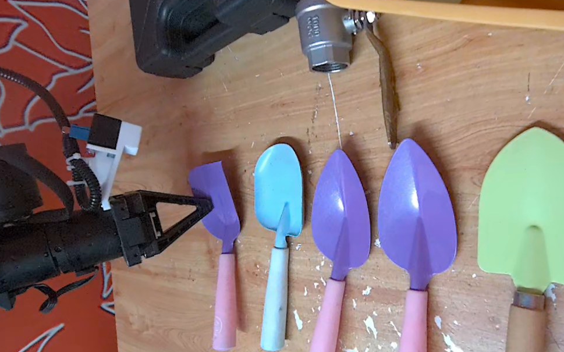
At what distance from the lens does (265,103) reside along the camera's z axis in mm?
445

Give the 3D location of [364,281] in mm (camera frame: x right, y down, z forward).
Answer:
(77, 91, 348)

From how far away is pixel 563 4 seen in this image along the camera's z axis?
198 millimetres

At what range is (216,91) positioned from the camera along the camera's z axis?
51.4cm

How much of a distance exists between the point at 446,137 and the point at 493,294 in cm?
11.6

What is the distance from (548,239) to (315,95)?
9.50 inches

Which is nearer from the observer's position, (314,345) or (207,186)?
(314,345)

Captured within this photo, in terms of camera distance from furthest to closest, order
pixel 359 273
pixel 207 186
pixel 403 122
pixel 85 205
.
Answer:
pixel 207 186
pixel 85 205
pixel 359 273
pixel 403 122

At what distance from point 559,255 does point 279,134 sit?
0.290m

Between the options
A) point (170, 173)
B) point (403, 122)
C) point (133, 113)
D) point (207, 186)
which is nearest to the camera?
point (403, 122)

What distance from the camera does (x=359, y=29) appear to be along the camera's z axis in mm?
332

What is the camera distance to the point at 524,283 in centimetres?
23.1

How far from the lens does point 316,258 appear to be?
39.4 centimetres

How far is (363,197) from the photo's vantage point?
1.098 ft

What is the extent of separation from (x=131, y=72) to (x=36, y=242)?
322 mm

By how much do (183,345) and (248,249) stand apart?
0.713ft

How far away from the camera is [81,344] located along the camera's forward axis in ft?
2.568

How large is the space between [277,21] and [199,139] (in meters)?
0.201

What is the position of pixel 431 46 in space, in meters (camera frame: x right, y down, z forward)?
(0.117, -0.094, 0.293)

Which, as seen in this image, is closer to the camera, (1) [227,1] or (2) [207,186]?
(1) [227,1]

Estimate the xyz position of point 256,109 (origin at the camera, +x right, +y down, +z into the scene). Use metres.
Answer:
(-0.023, -0.068, 0.458)

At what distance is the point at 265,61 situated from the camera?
1.458 ft

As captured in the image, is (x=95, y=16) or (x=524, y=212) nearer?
(x=524, y=212)
